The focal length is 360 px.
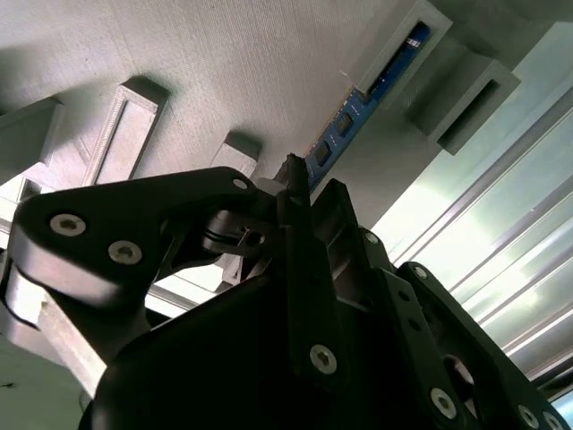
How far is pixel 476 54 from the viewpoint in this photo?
0.135 metres

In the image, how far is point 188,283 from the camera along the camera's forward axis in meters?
0.221

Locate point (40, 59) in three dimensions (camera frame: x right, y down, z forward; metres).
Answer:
(-0.102, -0.064, 0.147)

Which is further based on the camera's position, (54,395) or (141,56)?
(54,395)

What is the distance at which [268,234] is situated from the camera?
0.114 metres

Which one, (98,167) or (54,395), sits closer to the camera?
(98,167)

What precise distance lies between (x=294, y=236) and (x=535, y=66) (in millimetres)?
139

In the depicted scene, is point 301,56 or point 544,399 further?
point 301,56

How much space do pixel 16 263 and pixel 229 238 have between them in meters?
0.056

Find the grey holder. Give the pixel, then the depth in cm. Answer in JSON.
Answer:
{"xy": [149, 114], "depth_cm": 14.8}

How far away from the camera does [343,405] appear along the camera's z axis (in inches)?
2.54

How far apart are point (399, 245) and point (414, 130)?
7.0cm

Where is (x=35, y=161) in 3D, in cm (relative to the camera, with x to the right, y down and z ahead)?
(-11.7, -2.4, 16.4)

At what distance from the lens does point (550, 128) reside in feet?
0.553

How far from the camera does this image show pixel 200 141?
16.5 cm

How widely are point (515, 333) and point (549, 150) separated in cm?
13.8

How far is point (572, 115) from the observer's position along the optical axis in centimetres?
16.5

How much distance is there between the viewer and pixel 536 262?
8.32 inches
